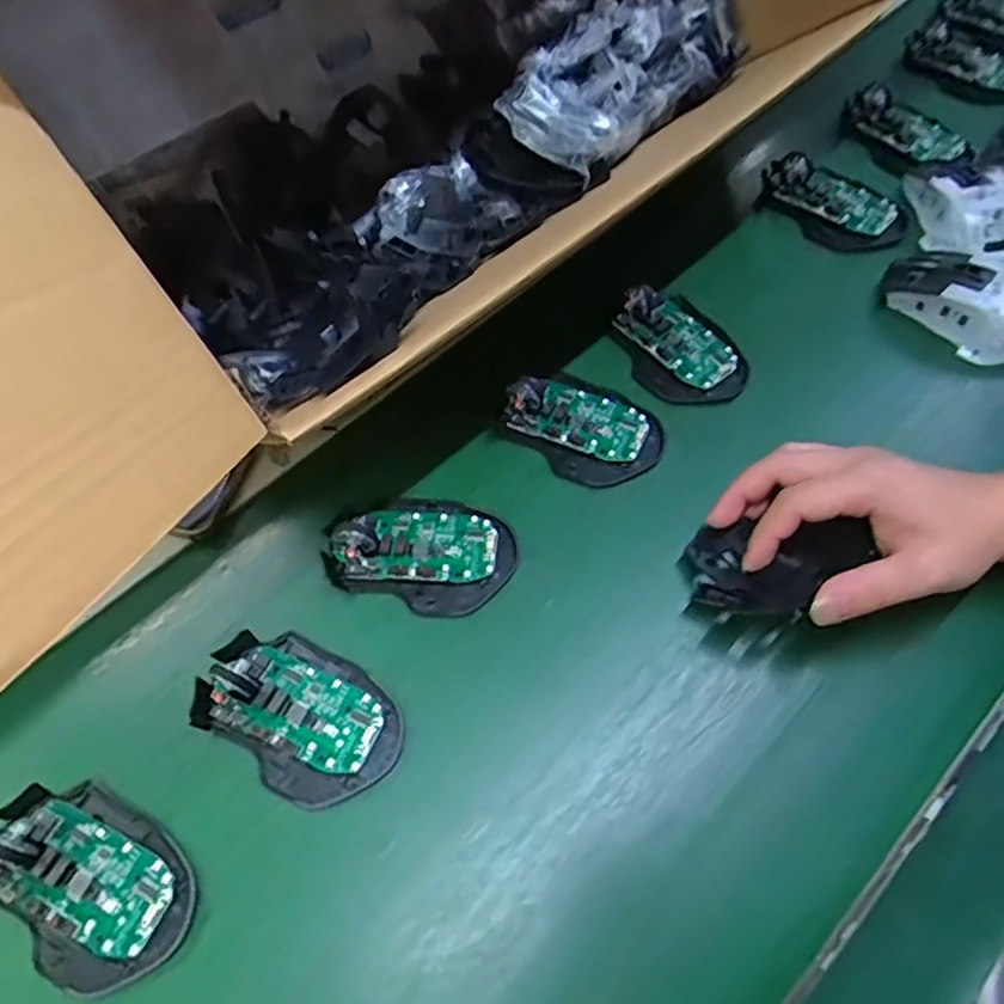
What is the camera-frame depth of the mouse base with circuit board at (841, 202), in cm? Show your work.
Opposite edges: (762, 170), (901, 241)
Physical size parallel to the image plane ≈ 12.5 cm
Size in the image = √((901 - 762)² + (241 - 170)²) = 156 px
Focal length ≈ 710 px
Distance = focal length · physical size / size in the image = 710 · 12.5 / 156 = 56.9 cm
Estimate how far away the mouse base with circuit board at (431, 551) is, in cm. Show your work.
Opposite edges: (331, 523), (508, 582)
Physical size parallel to the image plane ≈ 11.4 cm
Size in the image = √((508 - 331)² + (582 - 523)²) = 187 px
Distance = focal length · physical size / size in the image = 710 · 11.4 / 187 = 43.3 cm
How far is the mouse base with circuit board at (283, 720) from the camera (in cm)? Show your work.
Opposite edges: (219, 649), (379, 782)
Physical size parallel to the image plane ≈ 11.3 cm
Size in the image = √((379 - 219)² + (782 - 649)²) = 208 px
Distance = focal length · physical size / size in the image = 710 · 11.3 / 208 = 38.6 cm
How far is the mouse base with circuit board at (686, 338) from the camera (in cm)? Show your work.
Opposite edges: (624, 296), (741, 392)
Physical size parallel to the image plane ≈ 10.6 cm
Size in the image = √((741 - 624)² + (392 - 296)²) = 151 px
Distance = focal length · physical size / size in the image = 710 · 10.6 / 151 = 49.8 cm
